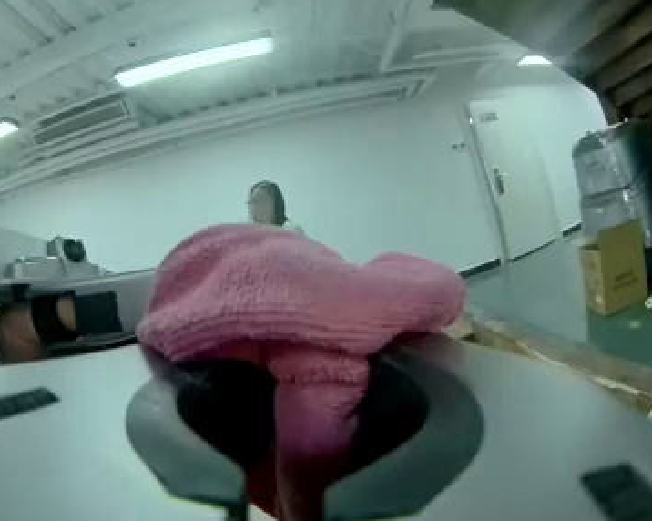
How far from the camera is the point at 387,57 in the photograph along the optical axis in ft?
6.71

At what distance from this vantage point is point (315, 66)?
2.38m

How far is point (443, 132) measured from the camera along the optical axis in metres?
2.95

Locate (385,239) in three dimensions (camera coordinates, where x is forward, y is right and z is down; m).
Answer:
(3.035, 0.652, -0.216)

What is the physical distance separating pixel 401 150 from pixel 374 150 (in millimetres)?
331

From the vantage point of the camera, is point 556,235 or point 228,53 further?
point 556,235

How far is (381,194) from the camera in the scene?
9.758 feet

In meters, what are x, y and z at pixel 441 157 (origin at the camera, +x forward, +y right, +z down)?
(2.986, 1.400, -1.155)

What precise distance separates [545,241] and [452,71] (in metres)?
2.50

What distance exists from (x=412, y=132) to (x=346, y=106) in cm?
84.2

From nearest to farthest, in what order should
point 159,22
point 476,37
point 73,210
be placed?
1. point 159,22
2. point 476,37
3. point 73,210

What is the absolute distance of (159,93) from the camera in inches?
84.43

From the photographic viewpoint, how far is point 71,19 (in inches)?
36.14

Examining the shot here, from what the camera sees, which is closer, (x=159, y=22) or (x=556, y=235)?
(x=159, y=22)

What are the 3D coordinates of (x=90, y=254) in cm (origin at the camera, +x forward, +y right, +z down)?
(274.0, -283.1, 9.8)

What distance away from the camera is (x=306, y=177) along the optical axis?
287.8cm

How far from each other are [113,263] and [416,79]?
158.60 inches

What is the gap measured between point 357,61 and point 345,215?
1714 millimetres

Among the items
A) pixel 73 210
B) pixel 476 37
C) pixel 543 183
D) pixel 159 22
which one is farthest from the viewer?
pixel 543 183

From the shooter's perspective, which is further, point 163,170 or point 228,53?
point 163,170

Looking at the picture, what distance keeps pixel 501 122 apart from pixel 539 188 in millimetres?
1000

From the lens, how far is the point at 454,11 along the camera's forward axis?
1.53 metres

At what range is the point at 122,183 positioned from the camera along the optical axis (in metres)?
2.67
